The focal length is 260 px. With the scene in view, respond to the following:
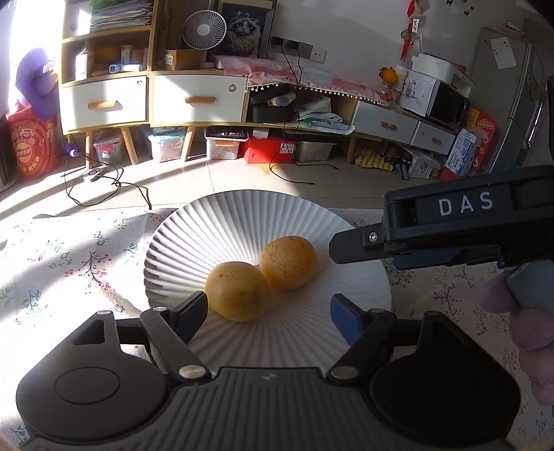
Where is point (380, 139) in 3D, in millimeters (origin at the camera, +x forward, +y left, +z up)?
(1224, -595, 527)

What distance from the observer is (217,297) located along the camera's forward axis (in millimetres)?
179

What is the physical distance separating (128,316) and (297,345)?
0.434 ft

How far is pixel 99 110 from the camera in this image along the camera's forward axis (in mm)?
729

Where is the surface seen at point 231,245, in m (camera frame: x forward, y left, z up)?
(0.248, 0.036, -0.008)

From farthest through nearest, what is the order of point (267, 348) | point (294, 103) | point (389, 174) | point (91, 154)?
point (389, 174) → point (294, 103) → point (91, 154) → point (267, 348)

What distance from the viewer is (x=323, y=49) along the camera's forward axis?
1066 mm

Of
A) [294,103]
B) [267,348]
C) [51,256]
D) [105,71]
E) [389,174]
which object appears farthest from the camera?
[389,174]

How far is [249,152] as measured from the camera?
1.085 m

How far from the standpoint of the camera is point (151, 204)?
2.613 feet

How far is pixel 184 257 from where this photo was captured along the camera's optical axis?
211mm

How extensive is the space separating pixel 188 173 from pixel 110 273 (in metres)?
0.848

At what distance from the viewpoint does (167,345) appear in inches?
2.86

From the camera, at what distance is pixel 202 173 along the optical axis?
99.3 centimetres

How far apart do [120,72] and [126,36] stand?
0.197 metres

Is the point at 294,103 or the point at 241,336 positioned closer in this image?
the point at 241,336

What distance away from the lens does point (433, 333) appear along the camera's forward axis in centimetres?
7.8

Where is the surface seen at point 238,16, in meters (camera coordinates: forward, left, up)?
(0.831, 0.138, 0.988)

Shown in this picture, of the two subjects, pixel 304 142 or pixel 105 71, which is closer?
pixel 105 71

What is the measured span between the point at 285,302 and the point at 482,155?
195.5cm

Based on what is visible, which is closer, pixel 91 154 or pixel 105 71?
pixel 105 71

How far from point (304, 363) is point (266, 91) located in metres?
1.005

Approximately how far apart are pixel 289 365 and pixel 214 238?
137 millimetres
